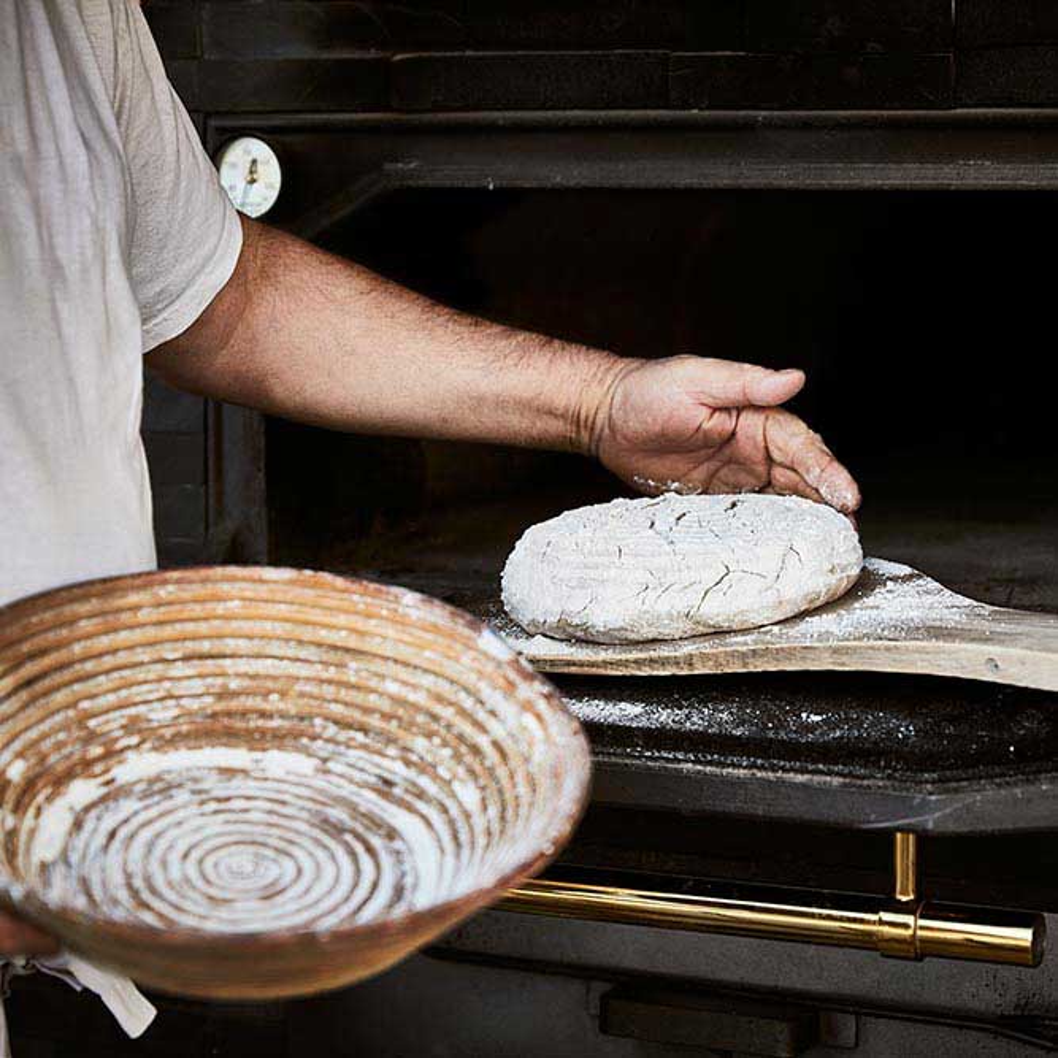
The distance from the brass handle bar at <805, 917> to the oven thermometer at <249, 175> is 76 cm.
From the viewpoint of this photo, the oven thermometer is 196 cm away.
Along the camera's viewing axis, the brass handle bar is 159 cm out.
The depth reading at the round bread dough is 161 cm.
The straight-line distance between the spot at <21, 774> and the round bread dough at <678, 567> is 55 cm.
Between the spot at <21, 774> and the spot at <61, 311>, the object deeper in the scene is the spot at <61, 311>.
